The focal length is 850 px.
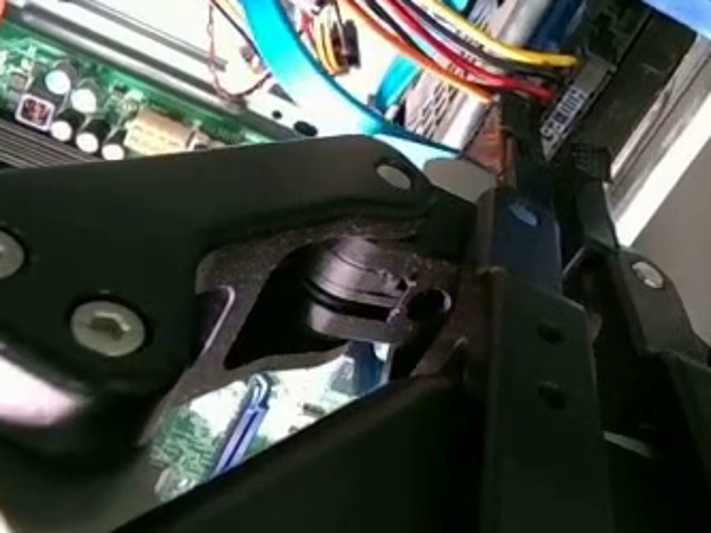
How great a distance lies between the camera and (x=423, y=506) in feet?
0.246

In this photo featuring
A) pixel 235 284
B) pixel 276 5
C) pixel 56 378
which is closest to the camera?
pixel 56 378

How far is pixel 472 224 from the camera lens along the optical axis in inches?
4.68

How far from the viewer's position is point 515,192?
0.123 m

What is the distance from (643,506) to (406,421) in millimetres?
26

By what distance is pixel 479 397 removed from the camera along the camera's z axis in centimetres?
8.2

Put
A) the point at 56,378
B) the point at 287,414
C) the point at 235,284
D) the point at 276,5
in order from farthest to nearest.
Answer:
the point at 287,414 > the point at 276,5 > the point at 235,284 > the point at 56,378

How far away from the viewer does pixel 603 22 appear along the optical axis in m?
0.146

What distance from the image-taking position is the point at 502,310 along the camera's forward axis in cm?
9.2

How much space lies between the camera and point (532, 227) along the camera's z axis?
116mm

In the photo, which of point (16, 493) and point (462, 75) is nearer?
point (16, 493)

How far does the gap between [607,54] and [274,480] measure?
108mm

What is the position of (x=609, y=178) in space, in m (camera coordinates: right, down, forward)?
(0.046, -0.016, 0.148)

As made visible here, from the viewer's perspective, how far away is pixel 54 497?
71 mm

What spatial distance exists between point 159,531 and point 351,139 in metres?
0.064

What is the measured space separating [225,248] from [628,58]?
0.305 feet

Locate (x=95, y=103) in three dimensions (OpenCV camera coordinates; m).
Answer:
(-0.089, -0.057, 0.304)

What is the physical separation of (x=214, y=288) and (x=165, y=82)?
22.9 cm

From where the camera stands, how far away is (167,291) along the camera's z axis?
79mm

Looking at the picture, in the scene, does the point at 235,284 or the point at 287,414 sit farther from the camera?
the point at 287,414

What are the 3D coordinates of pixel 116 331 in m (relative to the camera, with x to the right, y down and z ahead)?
(-0.020, 0.005, 0.074)

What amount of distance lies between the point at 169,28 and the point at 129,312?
24.7 centimetres

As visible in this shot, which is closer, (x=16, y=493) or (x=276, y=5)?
(x=16, y=493)
